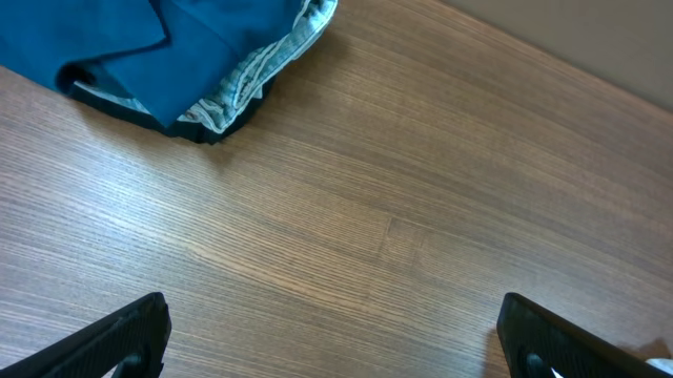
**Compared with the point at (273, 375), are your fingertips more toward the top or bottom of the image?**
top

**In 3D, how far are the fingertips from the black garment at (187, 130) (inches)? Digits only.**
9.7

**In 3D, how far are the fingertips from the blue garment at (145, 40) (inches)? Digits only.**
8.6

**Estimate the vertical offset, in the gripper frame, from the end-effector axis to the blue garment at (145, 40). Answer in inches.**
up: 2.5

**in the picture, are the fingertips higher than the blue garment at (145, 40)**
no

